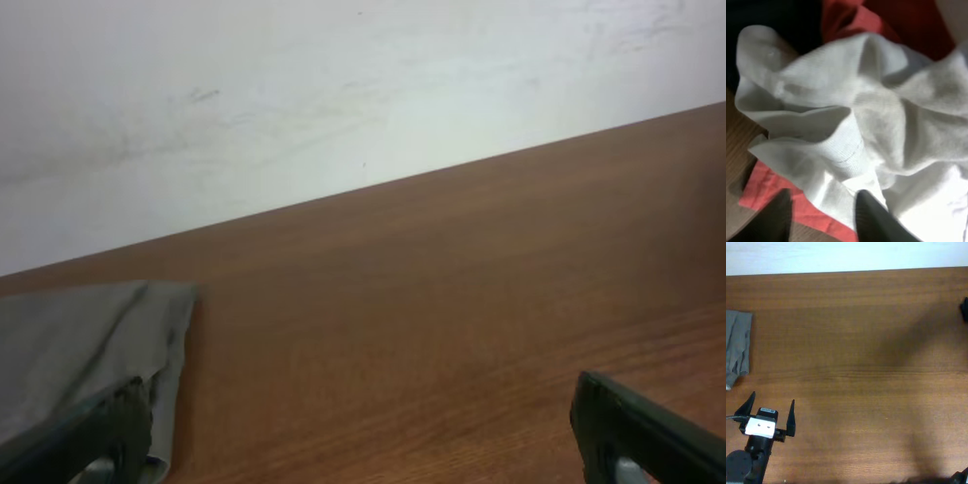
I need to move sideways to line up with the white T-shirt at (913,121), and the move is three centimetres to the right.
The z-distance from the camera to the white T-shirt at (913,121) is seven centimetres.
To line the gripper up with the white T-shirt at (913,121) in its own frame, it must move four centimetres up.
